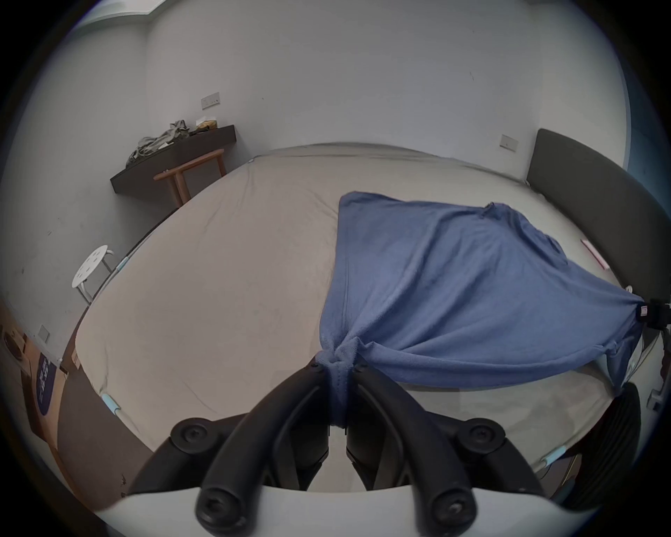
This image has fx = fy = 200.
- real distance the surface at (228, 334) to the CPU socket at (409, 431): not in view
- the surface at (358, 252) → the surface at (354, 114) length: 46.0 in
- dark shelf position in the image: (175, 159)
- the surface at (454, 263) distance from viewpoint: 12.0 in
